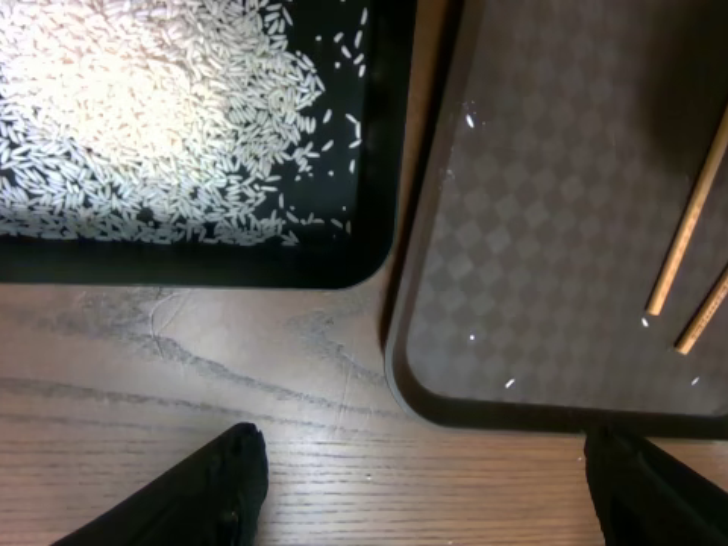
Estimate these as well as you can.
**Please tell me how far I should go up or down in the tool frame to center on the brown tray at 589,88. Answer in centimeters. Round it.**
Up: 5 cm

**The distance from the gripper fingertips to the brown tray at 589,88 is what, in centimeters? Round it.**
22 cm

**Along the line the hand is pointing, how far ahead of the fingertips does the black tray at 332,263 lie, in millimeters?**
133 mm

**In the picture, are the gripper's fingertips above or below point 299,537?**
Above

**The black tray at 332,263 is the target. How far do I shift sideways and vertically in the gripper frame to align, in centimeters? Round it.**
Left: 4 cm; down: 2 cm

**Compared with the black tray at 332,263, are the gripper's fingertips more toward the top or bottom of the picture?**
Bottom

